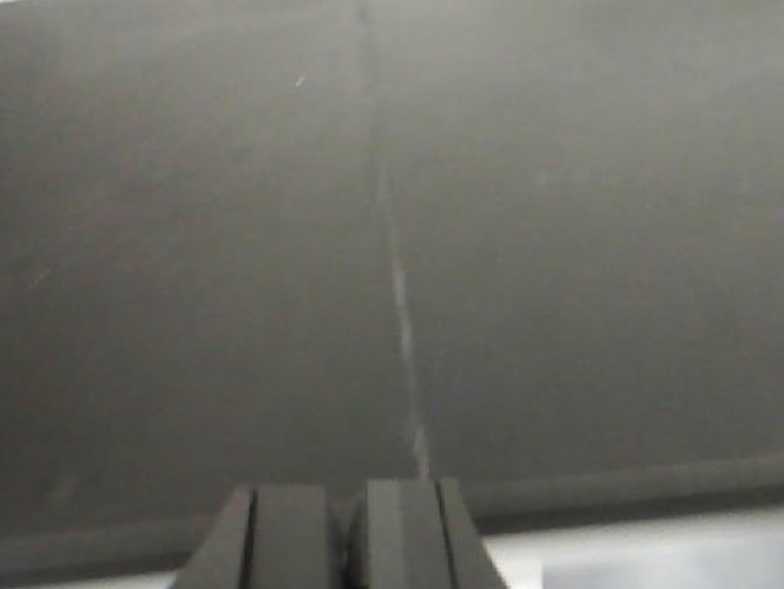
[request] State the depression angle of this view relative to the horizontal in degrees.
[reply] 34
